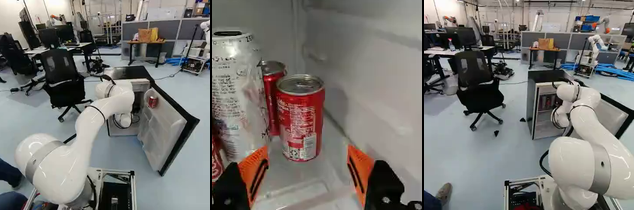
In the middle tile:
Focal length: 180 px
gripper aperture needed for the small red can located at (x=300, y=118)? Give it in mm.
Answer:
Approximately 54 mm.
How far does the small red can located at (x=300, y=118) extend at its longest? Give it in mm.
Answer:
Approximately 112 mm.
Between the small red can located at (x=300, y=118) and the tall silver can located at (x=229, y=93), what's the distance? Give it in mm.
Answer:
Approximately 78 mm.
How far from the camera would you say the small red can located at (x=300, y=118) is? Give it in mm.
Answer:
Approximately 207 mm.
